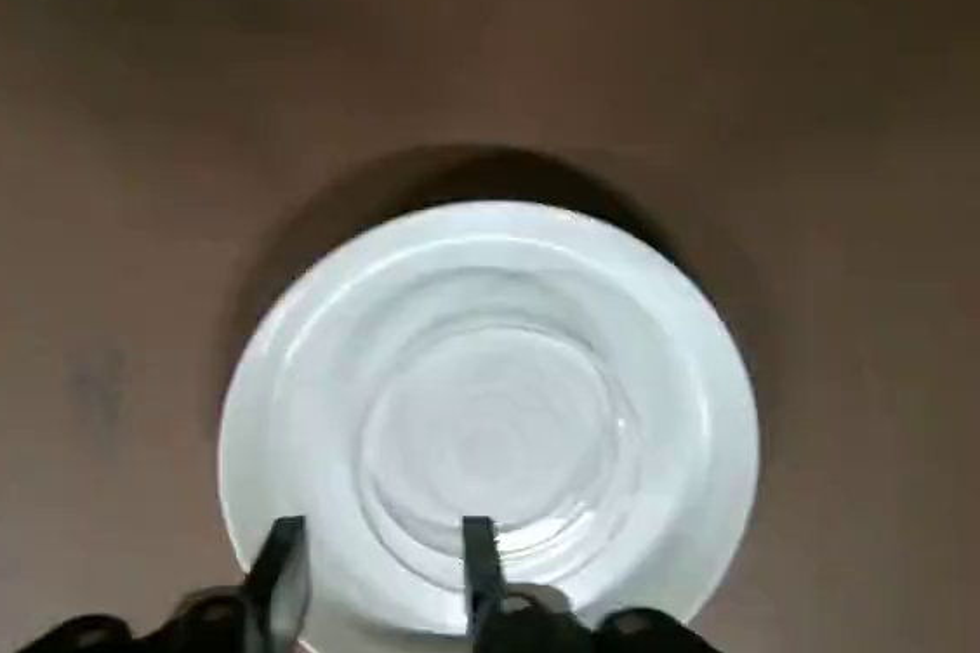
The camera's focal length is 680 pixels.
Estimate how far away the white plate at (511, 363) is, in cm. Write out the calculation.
Real size ≈ 18.3 cm
Edges: (229, 527), (736, 352)
Size in the image = √((736 - 229)² + (527 - 352)²) = 536 px
Distance = focal length × real size / size in the image = 680 × 18.3 / 536 = 23.2 cm
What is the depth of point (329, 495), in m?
0.245
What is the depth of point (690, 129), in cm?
22.9
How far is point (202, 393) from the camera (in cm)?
24.1
